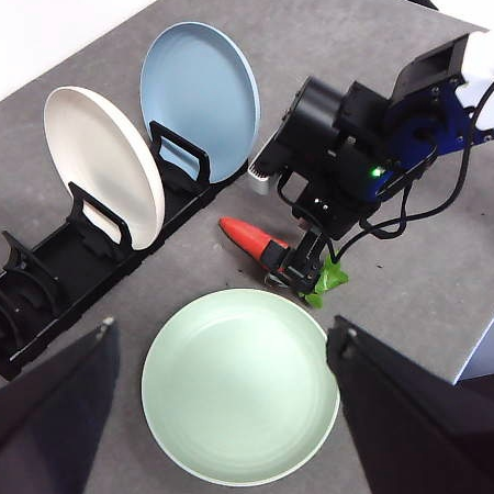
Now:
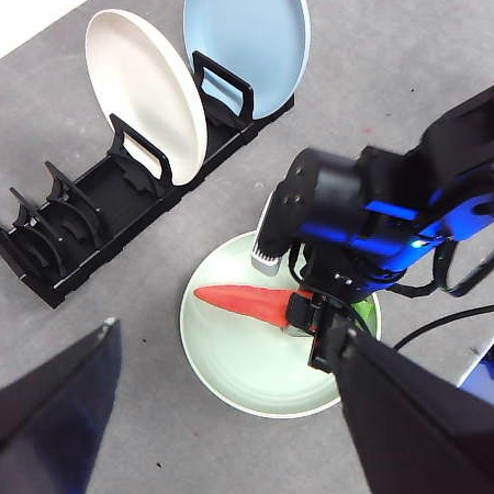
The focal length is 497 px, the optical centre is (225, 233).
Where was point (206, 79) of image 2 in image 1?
[164, 147]
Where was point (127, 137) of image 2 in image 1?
[86, 204]
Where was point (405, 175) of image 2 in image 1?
moved
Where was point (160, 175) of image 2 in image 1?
[120, 240]
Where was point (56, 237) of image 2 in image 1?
[12, 308]
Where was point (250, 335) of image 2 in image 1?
[213, 399]
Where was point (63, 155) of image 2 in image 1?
[21, 222]
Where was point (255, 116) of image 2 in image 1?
[212, 181]
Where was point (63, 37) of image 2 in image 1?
[22, 108]
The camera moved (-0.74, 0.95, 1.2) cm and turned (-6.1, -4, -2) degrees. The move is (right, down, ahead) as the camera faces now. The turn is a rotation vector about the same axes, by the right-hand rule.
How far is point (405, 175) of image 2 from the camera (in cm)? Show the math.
In image 1: it moved, so can't triangulate
Depth ≈ 30.1 cm
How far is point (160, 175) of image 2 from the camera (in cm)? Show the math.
In image 1: (120, 240)
Lens distortion: small
Corrected for the turn = (120, 240) rotated by (6.1, 4, 2) degrees = (156, 184)
Shift in y = 184 - 175 = 9 px, too small to triangulate
Depth ≈ 59.0 cm
